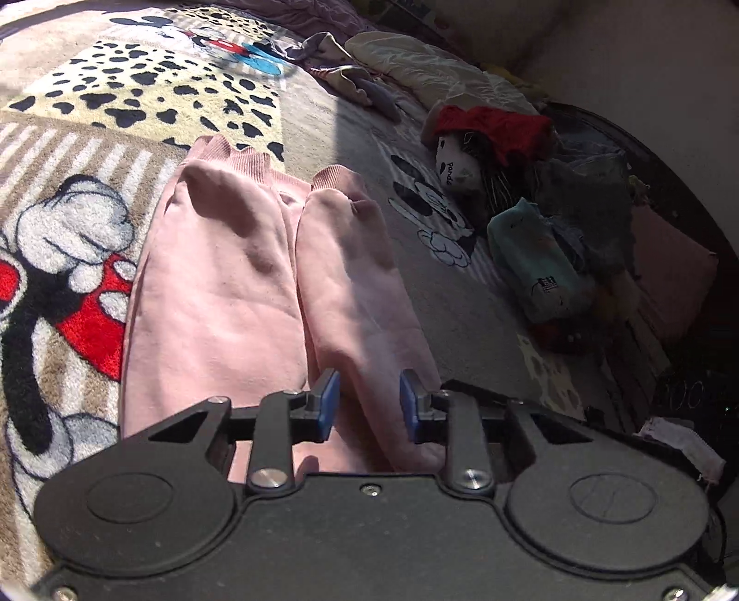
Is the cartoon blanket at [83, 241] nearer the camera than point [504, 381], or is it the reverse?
The cartoon blanket at [83, 241]
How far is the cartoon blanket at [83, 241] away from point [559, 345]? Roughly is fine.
Approximately 554 mm
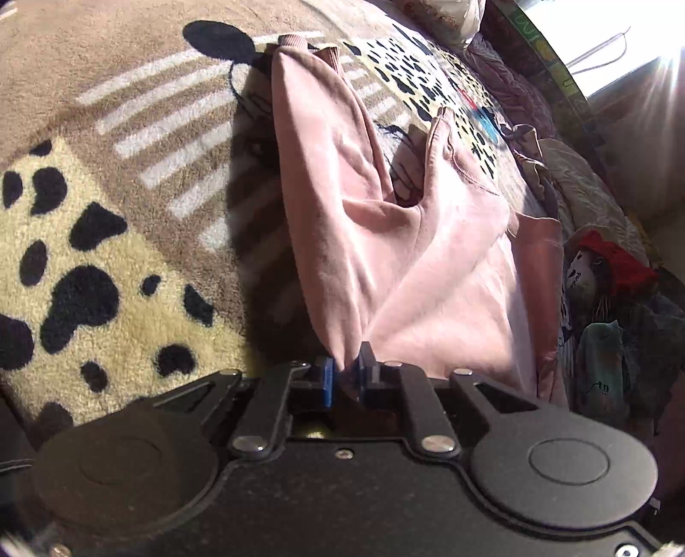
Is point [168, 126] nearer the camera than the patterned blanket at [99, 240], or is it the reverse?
The patterned blanket at [99, 240]
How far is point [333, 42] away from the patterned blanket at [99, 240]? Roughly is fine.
Approximately 339 mm
